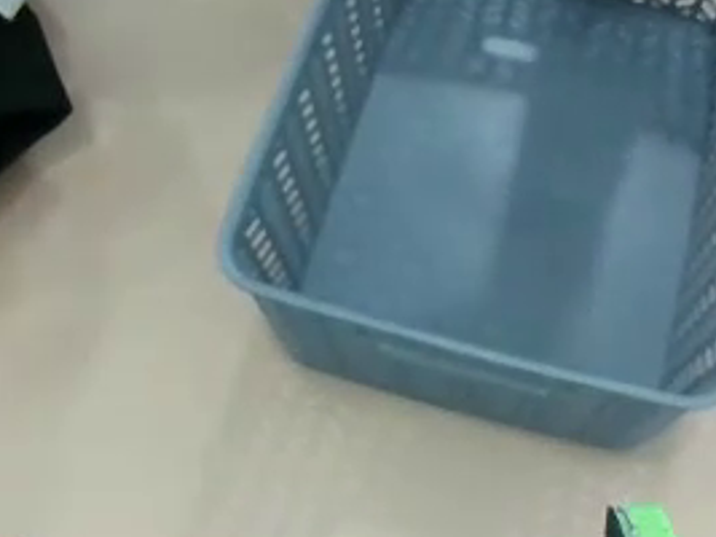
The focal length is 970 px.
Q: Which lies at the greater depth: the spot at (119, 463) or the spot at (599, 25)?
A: The spot at (599, 25).
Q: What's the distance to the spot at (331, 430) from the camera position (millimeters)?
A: 499 millimeters.
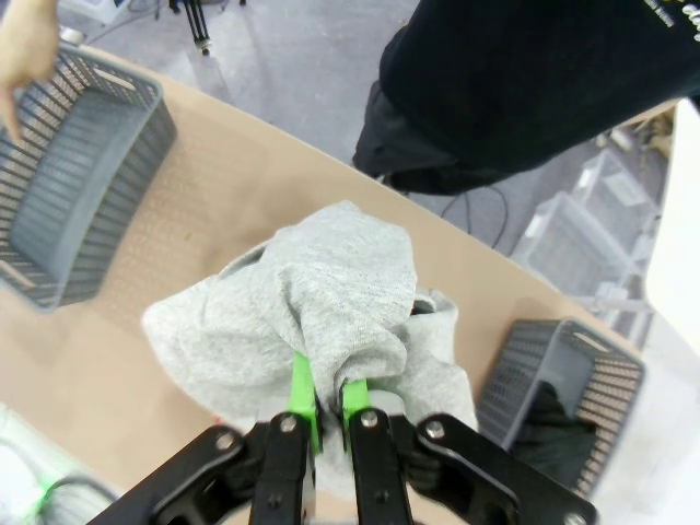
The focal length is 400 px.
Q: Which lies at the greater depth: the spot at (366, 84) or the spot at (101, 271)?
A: The spot at (366, 84).
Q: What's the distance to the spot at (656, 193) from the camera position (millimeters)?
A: 1717 millimeters.
